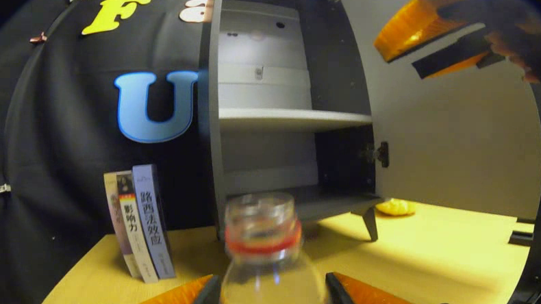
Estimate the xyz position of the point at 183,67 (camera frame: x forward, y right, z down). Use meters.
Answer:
(0.730, -0.327, -0.372)

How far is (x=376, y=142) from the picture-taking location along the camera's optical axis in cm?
45.9

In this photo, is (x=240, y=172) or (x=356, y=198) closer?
(x=356, y=198)

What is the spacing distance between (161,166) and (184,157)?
88mm

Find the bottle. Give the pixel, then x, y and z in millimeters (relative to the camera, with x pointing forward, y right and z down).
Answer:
[274, 294], at (89, 2, 81)

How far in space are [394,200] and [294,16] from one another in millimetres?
856

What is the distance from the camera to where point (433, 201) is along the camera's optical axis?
321 mm

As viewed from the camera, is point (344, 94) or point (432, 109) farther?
point (344, 94)

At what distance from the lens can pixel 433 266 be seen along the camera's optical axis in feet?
0.97

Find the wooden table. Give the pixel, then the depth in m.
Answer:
(437, 253), 0.337 m

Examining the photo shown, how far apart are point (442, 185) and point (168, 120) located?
0.79m

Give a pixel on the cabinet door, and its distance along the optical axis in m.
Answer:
(450,144), 0.290 m

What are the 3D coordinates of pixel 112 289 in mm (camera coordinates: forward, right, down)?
(263, -319, 298)

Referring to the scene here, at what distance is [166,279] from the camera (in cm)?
33.9

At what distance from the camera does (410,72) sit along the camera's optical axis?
353mm

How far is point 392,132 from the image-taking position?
0.42m

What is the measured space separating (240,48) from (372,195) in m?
0.62

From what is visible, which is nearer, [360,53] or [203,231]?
[360,53]

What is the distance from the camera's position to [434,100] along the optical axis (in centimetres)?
31.4

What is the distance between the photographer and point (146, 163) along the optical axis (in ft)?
2.15
